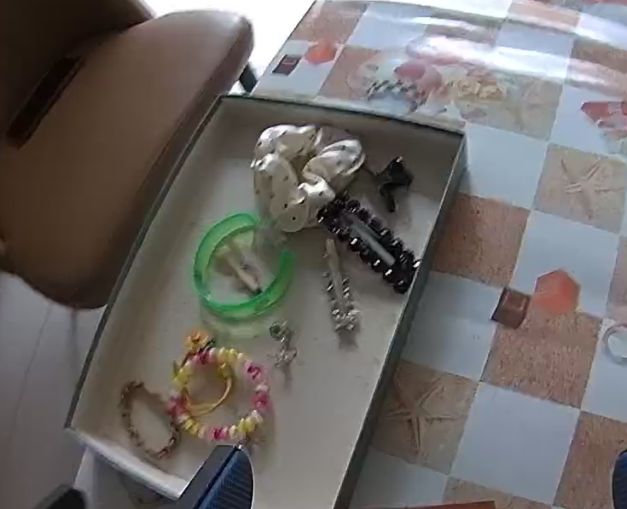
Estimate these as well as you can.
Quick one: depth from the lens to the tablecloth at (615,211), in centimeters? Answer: 33 centimeters
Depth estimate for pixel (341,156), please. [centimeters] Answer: 37 centimeters
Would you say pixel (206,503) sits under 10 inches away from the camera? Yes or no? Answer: Yes
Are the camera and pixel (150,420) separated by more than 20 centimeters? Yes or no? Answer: Yes
